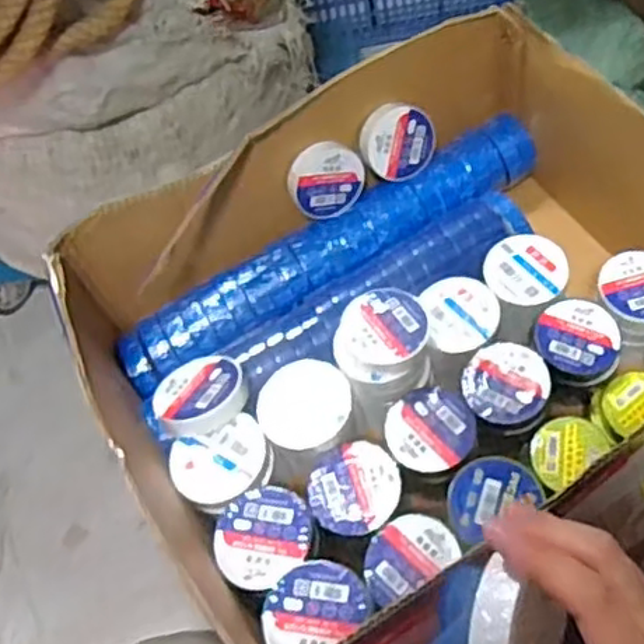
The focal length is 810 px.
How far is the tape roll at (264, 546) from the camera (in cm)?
56.7
